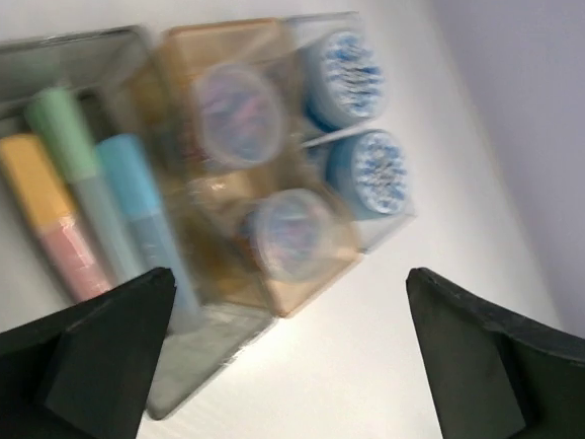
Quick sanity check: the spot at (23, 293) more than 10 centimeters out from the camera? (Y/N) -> Y
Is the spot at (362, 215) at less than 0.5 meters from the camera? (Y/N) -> Y
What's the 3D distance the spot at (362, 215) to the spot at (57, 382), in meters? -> The distance is about 0.217 meters.
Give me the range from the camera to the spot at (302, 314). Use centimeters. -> The depth is 31.2 centimeters.
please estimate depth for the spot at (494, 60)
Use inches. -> The camera is 20.7 inches from the spot at (494, 60).
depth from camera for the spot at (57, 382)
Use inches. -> I'd estimate 3.2 inches.
